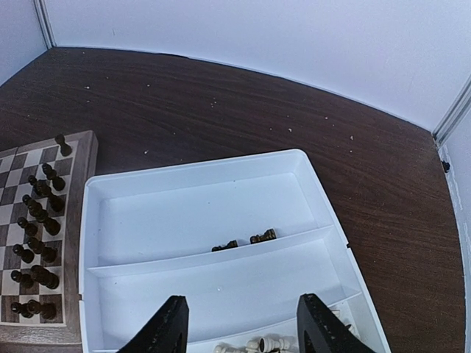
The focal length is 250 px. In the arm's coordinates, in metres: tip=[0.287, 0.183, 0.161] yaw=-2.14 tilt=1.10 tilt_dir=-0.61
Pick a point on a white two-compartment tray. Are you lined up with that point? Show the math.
White two-compartment tray: at (154, 222)
Where the gripper would land, going straight down: (231, 329)
Offset right in the image ~ -0.089 m
Offset up in the image ~ 0.114 m
Image right, in the arm's axes = (cos(yaw), sin(yaw)) = (cos(-2.14), sin(-2.14)) = (-0.539, -0.842)
Image up, in the arm's axes = (-sin(yaw), cos(yaw)) = (0.842, -0.539)
Move = offset right * image right + offset up * image up = -0.089 * (-0.539, -0.842) + 0.114 * (0.842, -0.539) = (0.144, 0.013) m
Target = tip + move = (0.287, 0.183) + (0.144, 0.013) = (0.431, 0.196) m
Length of the move = sqrt(0.144**2 + 0.013**2) = 0.145 m
Lined up (within 0.02 m)? 0.145 >= 0.02, so no
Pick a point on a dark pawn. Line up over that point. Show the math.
Dark pawn: at (66, 150)
Where the gripper would land, going straight down: (231, 329)
Offset right in the image ~ -0.232 m
Offset up in the image ~ 0.192 m
Image right, in the arm's axes = (cos(yaw), sin(yaw)) = (cos(-2.14), sin(-2.14)) = (-0.539, -0.842)
Image up, in the arm's axes = (-sin(yaw), cos(yaw)) = (0.842, -0.539)
Move = offset right * image right + offset up * image up = -0.232 * (-0.539, -0.842) + 0.192 * (0.842, -0.539) = (0.287, 0.092) m
Target = tip + move = (0.287, 0.183) + (0.287, 0.092) = (0.574, 0.275) m
Length of the move = sqrt(0.287**2 + 0.092**2) = 0.301 m
Lined up to begin with (within 0.02 m)? 0.301 >= 0.02, so no
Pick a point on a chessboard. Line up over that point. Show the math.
Chessboard: at (22, 162)
Where the gripper would land, going straight down: (231, 329)
Offset right in the image ~ -0.317 m
Offset up in the image ~ 0.173 m
Image right, in the arm's axes = (cos(yaw), sin(yaw)) = (cos(-2.14), sin(-2.14)) = (-0.539, -0.842)
Image up, in the arm's axes = (-sin(yaw), cos(yaw)) = (0.842, -0.539)
Move = offset right * image right + offset up * image up = -0.317 * (-0.539, -0.842) + 0.173 * (0.842, -0.539) = (0.317, 0.174) m
Target = tip + move = (0.287, 0.183) + (0.317, 0.174) = (0.604, 0.357) m
Length of the move = sqrt(0.317**2 + 0.174**2) = 0.362 m
Lined up to begin with (within 0.02 m)? 0.362 >= 0.02, so no
